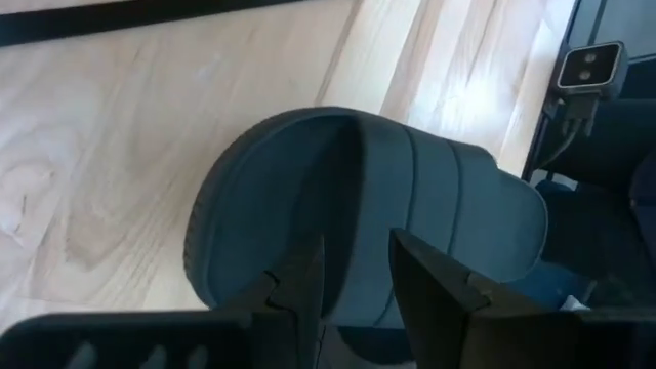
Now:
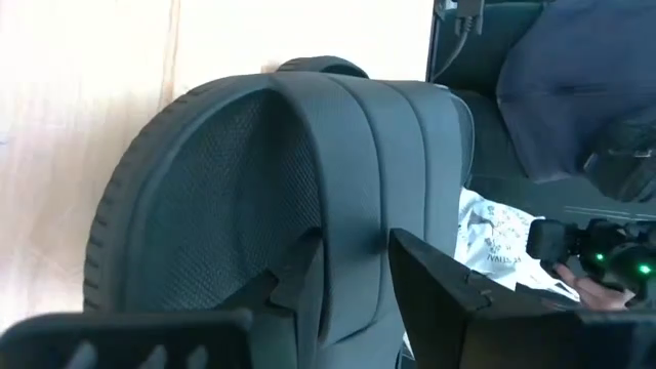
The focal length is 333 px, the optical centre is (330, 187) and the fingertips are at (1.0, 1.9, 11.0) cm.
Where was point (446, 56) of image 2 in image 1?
[549, 154]
